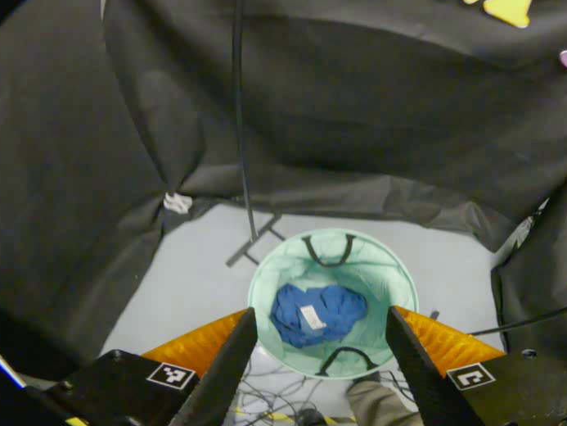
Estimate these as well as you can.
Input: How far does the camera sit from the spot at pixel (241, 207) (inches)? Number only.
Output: 46.5
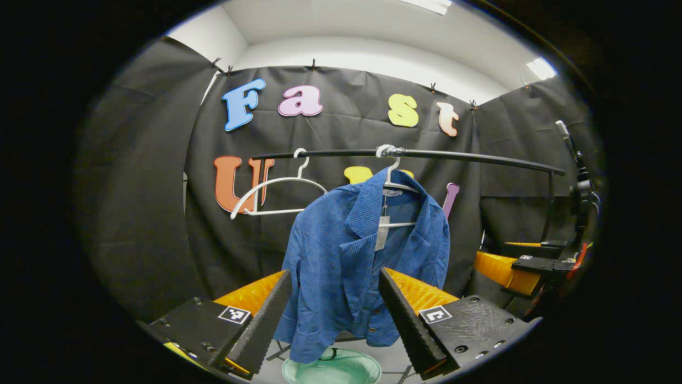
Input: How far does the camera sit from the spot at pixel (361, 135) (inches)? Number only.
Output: 31.0
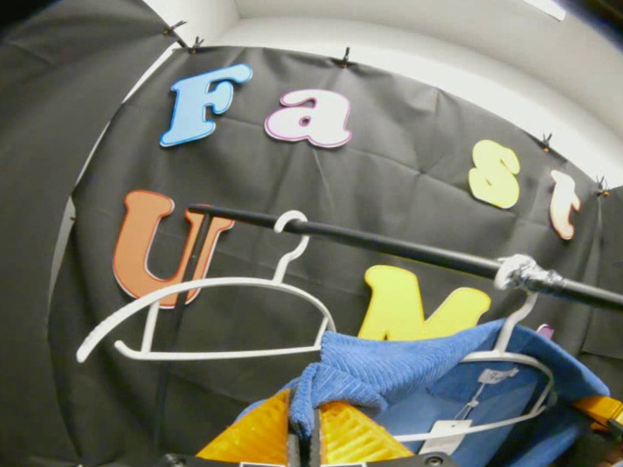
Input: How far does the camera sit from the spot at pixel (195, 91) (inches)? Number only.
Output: 26.6
